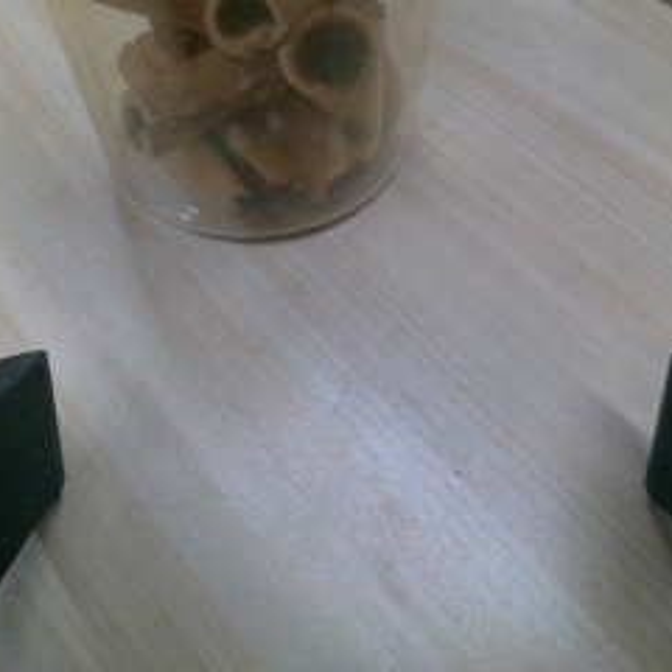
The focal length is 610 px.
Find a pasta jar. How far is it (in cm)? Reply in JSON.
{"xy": [247, 93], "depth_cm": 9.4}
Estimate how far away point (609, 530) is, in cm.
9.4
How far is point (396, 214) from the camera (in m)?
0.121
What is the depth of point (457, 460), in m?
0.099
